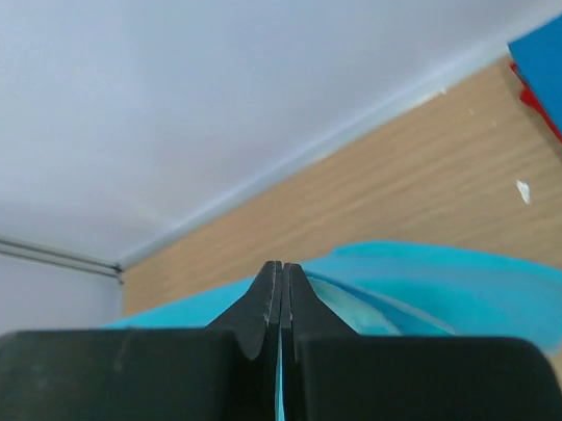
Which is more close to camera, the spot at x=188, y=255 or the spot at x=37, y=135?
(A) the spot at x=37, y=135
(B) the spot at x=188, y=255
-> A
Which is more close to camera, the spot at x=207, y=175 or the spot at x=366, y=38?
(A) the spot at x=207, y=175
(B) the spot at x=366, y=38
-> B
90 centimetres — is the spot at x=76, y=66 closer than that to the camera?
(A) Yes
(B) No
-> A
